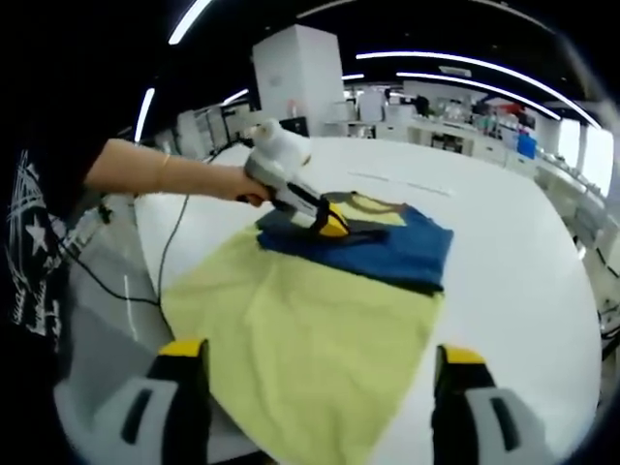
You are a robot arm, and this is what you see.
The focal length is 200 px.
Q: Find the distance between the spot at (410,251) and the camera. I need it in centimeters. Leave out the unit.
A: 27.7
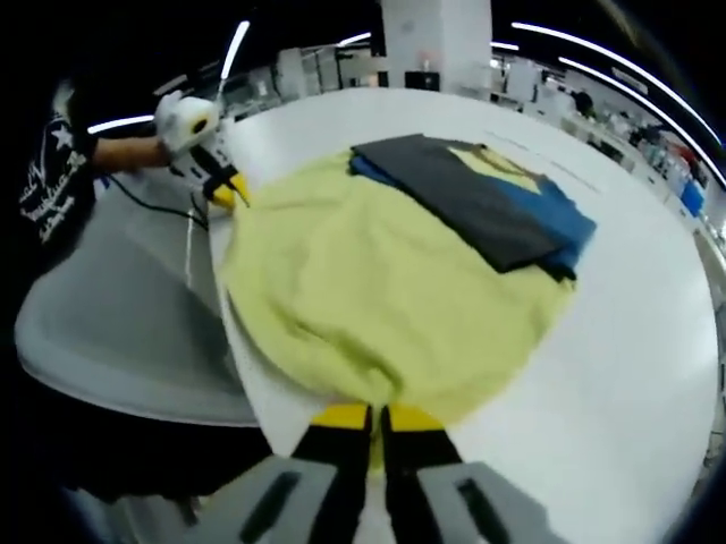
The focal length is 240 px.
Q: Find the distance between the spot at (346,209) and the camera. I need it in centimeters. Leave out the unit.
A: 23.5
